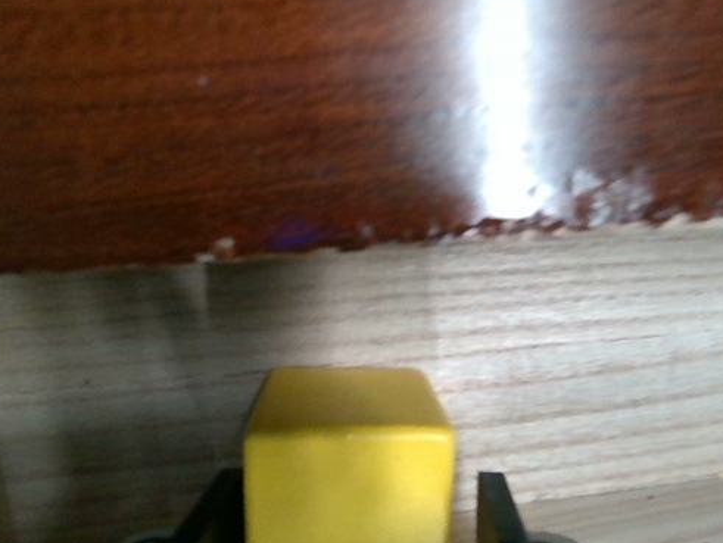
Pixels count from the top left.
more distant of the surface at (150, 509) / the surface at (274, 400): the surface at (150, 509)
block in view: true
